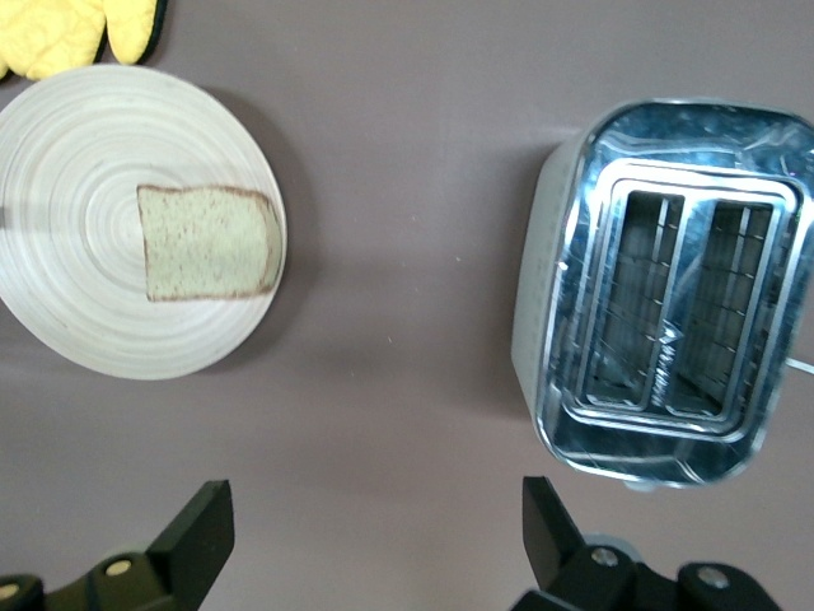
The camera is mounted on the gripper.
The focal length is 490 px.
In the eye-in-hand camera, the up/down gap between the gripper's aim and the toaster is 6.7 centimeters up.
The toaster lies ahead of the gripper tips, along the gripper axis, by 15.6 centimeters.
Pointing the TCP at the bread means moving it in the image up.
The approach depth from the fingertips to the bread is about 32.8 centimeters.
